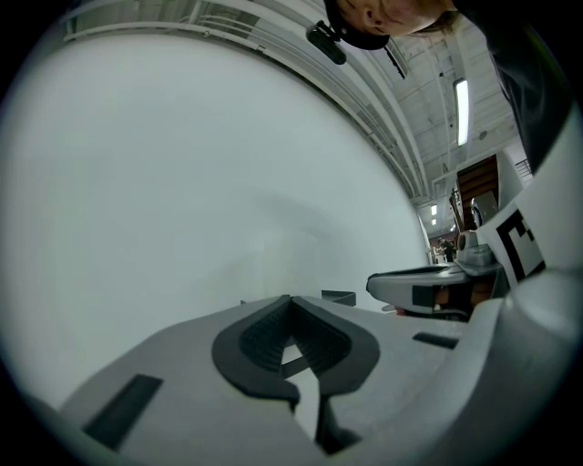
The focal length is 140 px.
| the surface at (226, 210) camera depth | 0.228m |
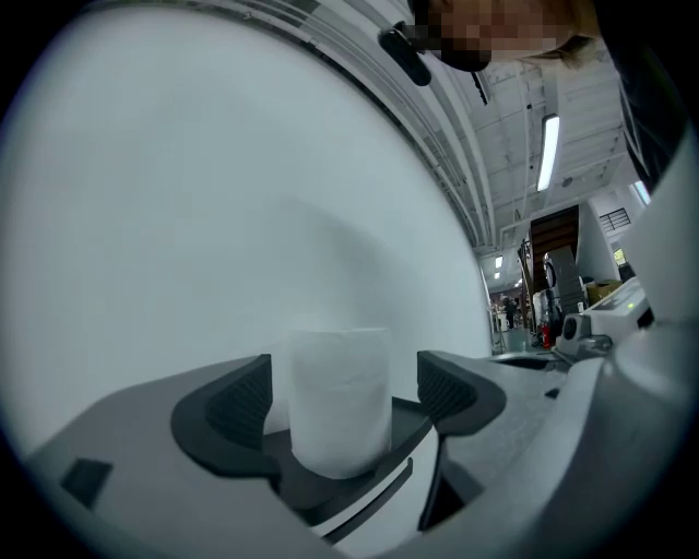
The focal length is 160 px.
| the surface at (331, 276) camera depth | 0.225m |
